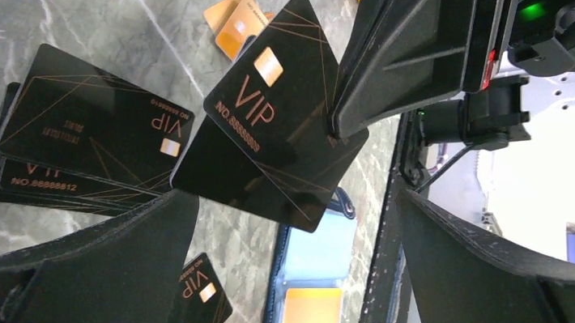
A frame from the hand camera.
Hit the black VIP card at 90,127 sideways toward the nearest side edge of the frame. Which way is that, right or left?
left
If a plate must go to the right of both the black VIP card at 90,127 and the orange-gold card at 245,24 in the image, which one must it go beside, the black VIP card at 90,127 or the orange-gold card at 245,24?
the orange-gold card
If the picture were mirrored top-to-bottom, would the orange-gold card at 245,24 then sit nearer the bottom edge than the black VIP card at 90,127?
yes
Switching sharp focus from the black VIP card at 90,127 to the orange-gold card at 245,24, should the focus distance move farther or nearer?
farther
